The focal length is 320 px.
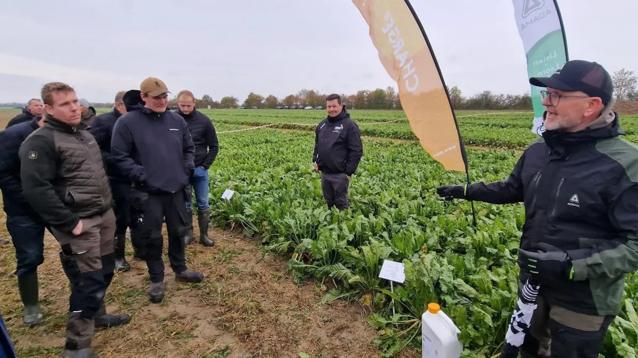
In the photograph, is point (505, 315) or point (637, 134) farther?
point (637, 134)

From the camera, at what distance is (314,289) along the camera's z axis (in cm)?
418

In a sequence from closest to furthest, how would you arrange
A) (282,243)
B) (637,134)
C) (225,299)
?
(225,299)
(282,243)
(637,134)

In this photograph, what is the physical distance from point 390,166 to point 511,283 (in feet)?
23.3

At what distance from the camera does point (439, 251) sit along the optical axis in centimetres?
441

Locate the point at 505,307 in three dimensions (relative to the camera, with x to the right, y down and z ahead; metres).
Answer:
(1.67, 1.15, 2.89)

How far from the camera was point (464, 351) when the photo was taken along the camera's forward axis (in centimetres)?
271

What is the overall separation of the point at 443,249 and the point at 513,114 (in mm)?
45048

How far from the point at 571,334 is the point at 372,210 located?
396cm

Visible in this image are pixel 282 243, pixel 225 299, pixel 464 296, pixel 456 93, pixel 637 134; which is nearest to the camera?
pixel 464 296

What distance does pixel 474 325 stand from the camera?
9.68ft

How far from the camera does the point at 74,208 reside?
2.92 meters

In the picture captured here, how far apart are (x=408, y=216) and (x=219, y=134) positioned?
20442 mm

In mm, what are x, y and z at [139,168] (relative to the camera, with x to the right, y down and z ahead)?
(-1993, -118, 3596)

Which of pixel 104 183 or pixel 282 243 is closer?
pixel 104 183

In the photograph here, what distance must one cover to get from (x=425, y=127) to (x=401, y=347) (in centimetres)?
245

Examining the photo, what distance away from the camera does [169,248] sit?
427 centimetres

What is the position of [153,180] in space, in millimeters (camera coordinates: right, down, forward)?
(-1898, 18, 3709)

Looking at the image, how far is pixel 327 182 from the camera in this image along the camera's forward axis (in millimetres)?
5523

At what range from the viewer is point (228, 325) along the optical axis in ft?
11.5

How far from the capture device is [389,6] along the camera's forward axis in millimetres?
3814

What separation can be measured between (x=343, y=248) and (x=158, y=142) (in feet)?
8.62
